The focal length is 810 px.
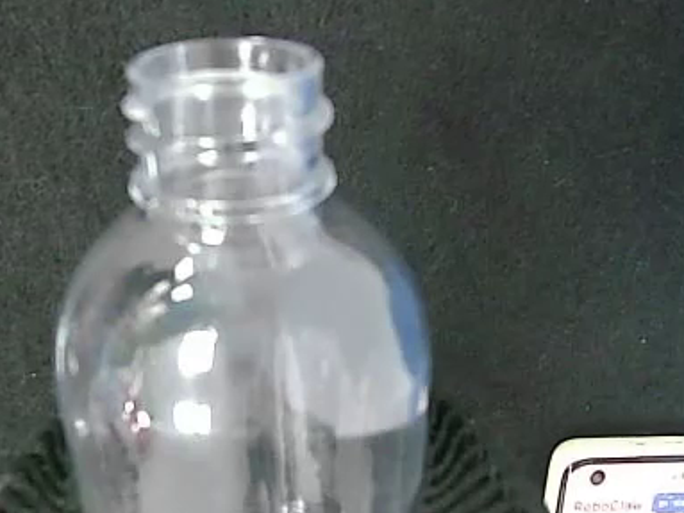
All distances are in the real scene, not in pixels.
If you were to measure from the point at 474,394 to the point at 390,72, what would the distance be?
0.094m

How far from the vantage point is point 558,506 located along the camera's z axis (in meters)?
0.247

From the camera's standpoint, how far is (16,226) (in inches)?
7.83

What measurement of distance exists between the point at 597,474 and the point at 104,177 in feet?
0.548

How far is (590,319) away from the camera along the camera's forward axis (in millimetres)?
240

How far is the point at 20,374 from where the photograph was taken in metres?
0.206

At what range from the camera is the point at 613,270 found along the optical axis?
0.782 ft

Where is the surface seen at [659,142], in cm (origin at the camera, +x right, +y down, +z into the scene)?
(8.8, -3.2, 23.4)

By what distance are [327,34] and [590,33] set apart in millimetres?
71

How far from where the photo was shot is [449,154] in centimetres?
22.1

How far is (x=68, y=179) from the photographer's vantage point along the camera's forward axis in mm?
200

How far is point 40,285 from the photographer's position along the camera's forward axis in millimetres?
203

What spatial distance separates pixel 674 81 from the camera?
23.2cm

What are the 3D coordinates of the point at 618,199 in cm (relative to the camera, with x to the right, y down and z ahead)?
(7.8, -1.6, 23.5)

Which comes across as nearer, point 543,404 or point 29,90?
point 29,90

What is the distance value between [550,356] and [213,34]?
0.428 ft

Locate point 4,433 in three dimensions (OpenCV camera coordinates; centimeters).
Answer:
(-8.9, 4.6, 20.8)

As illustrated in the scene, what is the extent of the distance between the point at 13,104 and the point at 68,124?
0.013 meters

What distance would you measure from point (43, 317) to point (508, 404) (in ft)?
0.435
